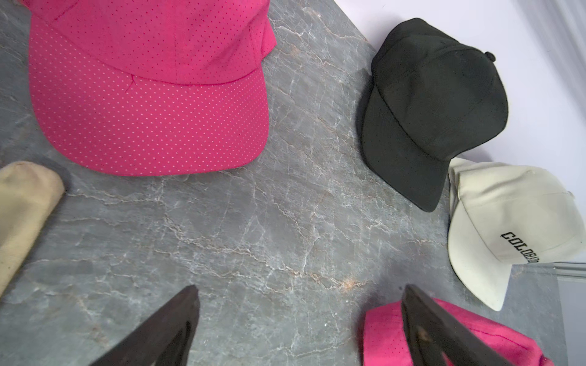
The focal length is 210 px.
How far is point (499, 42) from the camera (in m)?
0.334
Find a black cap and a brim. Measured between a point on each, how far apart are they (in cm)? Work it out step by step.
Black cap: at (438, 108), depth ≈ 26.5 cm
Brim: at (483, 273), depth ≈ 34.1 cm
Offset in the image plane ≈ 26.5 cm
Depth offset = 34.1 - 26.5 = 7.6 cm
Total distance = sqrt(offset in the image plane^2 + depth offset^2) = sqrt(26.5^2 + 7.6^2) = 27.6 cm
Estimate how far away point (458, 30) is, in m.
0.341
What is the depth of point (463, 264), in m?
0.336
